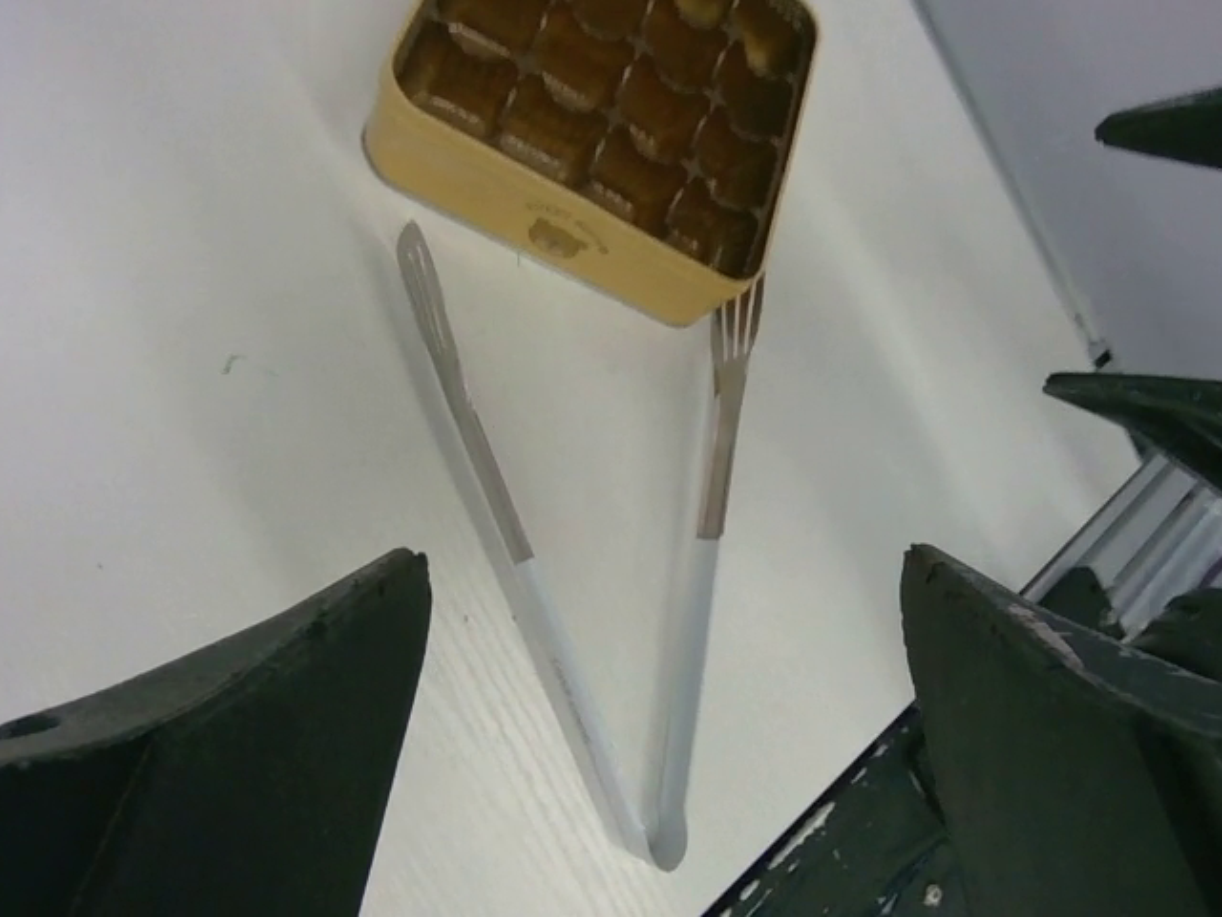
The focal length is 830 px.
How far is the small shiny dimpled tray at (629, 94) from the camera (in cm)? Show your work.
Actual size ≈ 18.7 cm
Opposite edges: (401, 47), (788, 145)
Size in the image = √((788 − 401)² + (145 − 47)²) = 399 px
Distance from the camera = focal length × actual size / size in the image = 830 × 18.7 / 399 = 38.9 cm
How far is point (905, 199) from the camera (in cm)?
53.0
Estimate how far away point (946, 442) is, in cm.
50.8
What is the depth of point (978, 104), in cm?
65.8
